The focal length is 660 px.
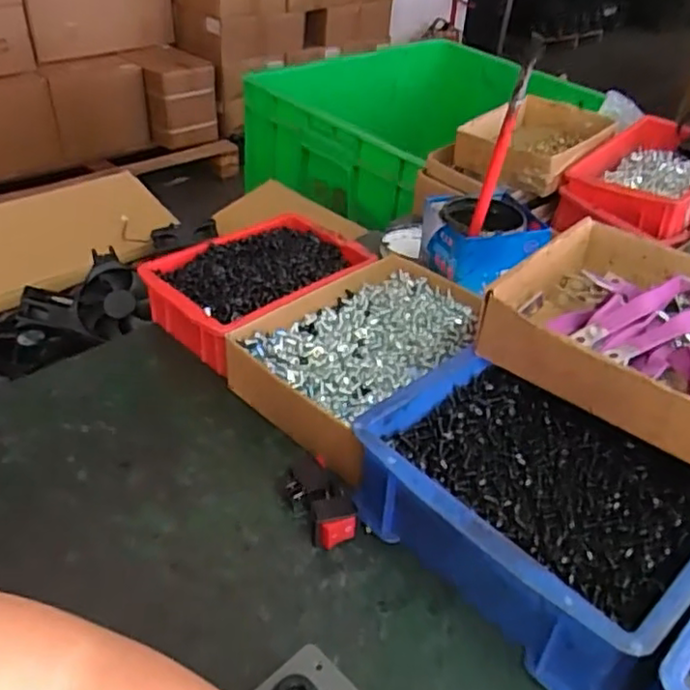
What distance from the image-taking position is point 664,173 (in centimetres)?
75.3

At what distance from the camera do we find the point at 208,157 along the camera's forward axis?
8.348 ft

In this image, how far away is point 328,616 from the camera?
1.345 ft

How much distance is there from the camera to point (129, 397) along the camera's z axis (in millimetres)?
550

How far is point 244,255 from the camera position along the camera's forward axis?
24.68 inches

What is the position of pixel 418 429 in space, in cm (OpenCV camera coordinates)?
(5.1, 5.9, 45.7)

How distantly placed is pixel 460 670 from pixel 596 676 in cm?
7.5

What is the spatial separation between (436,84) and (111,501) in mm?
1273

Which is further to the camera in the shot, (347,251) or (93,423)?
(347,251)

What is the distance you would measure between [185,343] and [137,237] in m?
0.421

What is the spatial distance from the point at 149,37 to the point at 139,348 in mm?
2309

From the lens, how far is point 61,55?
243.0 cm

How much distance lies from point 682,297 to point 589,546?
0.220m

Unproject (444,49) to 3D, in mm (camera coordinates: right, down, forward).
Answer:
(212, -631, 1407)

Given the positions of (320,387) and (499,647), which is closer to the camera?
(499,647)

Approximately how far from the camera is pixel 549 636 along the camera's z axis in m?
0.359

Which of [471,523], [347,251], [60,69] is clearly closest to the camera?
[471,523]

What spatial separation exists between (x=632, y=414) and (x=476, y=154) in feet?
1.492

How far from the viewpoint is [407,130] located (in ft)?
5.149

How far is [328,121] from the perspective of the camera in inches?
40.70

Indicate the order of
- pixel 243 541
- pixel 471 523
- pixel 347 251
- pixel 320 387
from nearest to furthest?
pixel 471 523 → pixel 243 541 → pixel 320 387 → pixel 347 251

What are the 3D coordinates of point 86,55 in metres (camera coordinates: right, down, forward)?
(-0.956, -1.071, 2.436)

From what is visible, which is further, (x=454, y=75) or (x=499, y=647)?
(x=454, y=75)
